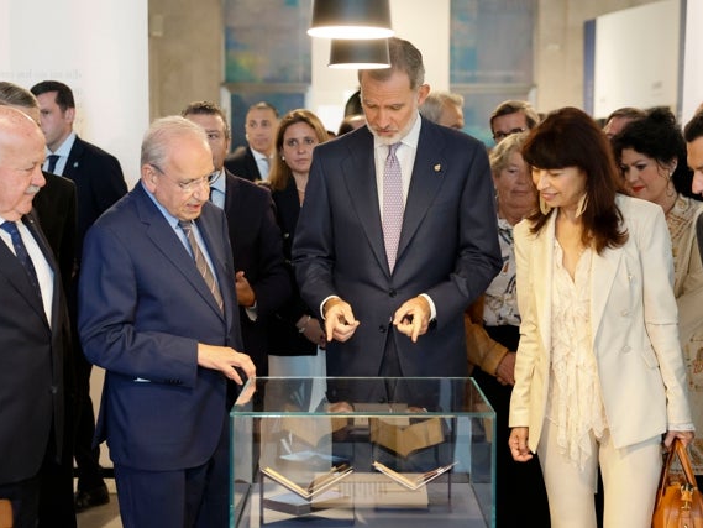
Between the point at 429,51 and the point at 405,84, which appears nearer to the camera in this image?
the point at 405,84

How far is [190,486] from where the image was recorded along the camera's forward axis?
11.3ft

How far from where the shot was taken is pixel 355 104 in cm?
745

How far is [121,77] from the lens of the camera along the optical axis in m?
5.73

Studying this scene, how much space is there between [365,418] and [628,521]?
1435mm

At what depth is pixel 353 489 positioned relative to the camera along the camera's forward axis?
2335 mm

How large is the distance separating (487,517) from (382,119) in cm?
171

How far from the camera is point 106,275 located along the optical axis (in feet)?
10.8

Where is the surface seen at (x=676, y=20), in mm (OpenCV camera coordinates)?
(3263, -2445, 11218)

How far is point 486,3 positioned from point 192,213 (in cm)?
1163

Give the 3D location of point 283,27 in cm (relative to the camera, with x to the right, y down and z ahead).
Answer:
(-87, -302, 1441)

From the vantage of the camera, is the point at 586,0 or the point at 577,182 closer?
the point at 577,182

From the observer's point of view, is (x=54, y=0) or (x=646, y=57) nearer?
(x=54, y=0)

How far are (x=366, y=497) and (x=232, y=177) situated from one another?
2.93 meters

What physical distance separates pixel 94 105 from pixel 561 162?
3.03 meters

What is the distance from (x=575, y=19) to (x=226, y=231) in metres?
11.2

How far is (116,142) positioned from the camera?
19.0 ft

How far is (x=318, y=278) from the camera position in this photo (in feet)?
12.3

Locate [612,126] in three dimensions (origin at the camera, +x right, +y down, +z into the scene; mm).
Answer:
(1333, -701, 5719)

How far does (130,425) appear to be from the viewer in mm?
3344

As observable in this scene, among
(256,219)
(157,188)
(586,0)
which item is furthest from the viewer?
(586,0)

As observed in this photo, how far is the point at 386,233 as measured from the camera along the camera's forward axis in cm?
378

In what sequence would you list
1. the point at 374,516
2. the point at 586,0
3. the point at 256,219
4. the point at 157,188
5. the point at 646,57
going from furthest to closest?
the point at 586,0 > the point at 646,57 > the point at 256,219 > the point at 157,188 > the point at 374,516
